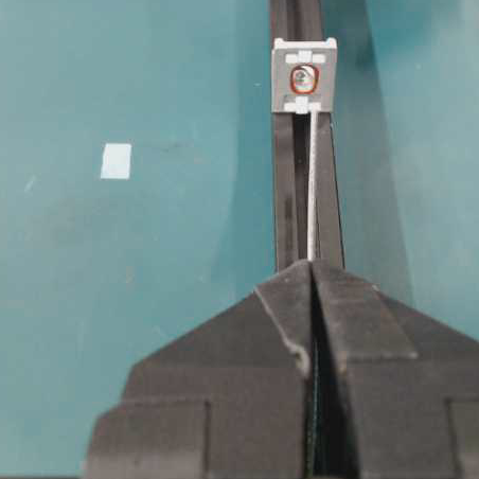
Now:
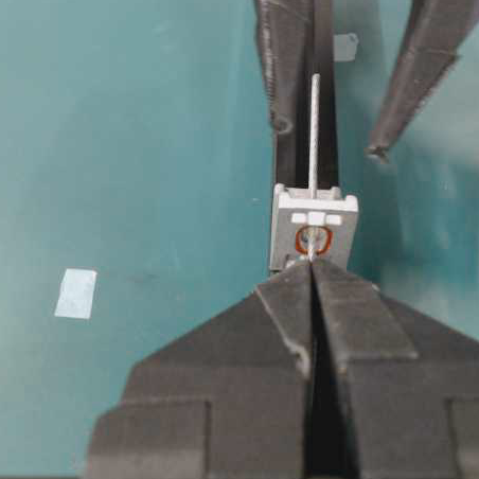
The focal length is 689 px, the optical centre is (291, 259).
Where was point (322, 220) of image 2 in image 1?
[310, 59]
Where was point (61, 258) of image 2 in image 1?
[102, 136]
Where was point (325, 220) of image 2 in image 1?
[312, 59]
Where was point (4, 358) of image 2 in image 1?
[64, 210]
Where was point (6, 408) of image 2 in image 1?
[70, 245]
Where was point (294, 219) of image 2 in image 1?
[287, 60]
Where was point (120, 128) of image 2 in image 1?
[139, 36]
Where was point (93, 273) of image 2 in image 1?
[129, 146]
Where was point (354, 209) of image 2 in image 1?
[334, 46]
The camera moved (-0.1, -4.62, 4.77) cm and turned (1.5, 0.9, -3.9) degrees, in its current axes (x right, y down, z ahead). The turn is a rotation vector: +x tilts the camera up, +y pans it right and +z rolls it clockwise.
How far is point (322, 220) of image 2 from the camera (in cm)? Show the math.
Same point in image 1: (310, 59)
Lens distortion: small
Without the rotation = (310, 59) rotated by (-1.5, -0.9, 3.9) degrees = (312, 80)
Disparity in y = 80 − 220 = -140 px
Pixels from centre = 80 − 259 = -179 px
Depth = (focal length × move down − pixels from centre × move ahead) / disparity = (689 × (-4.62) − (-179) × 4.77) / (-140) = (-3183.18 − (-853.83)) / (-140) = -2329.35 / (-140) = 16.6 cm
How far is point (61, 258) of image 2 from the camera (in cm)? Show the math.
Same point in image 1: (102, 136)
Lens distortion: small
Without the rotation = (102, 136) rotated by (-1.5, -0.9, 3.9) degrees = (99, 141)
Disparity in y = 141 − 258 = -117 px
Pixels from centre = 141 − 259 = -118 px
Depth = (focal length × move down − pixels from centre × move ahead) / disparity = (689 × (-4.62) − (-118) × 4.77) / (-117) = (-3183.18 − (-562.86)) / (-117) = -2620.32 / (-117) = 22.4 cm
